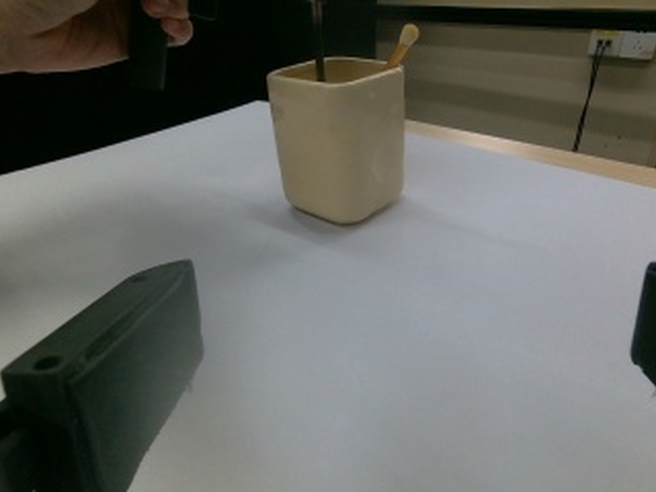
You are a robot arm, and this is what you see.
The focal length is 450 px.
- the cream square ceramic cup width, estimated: 0.10 m.
